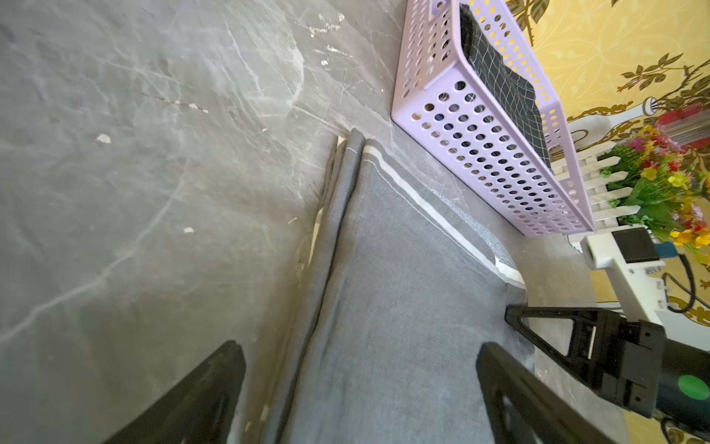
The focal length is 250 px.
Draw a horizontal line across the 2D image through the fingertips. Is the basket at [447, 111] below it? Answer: No.
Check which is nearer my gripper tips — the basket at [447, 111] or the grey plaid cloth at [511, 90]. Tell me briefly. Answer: Closer one's the basket.
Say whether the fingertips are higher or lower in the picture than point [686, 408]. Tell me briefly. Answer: The fingertips are higher in the picture.
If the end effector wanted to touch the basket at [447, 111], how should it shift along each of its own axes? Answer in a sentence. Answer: Move the gripper 8.2 cm to the right, 6.5 cm up and 17.6 cm forward.
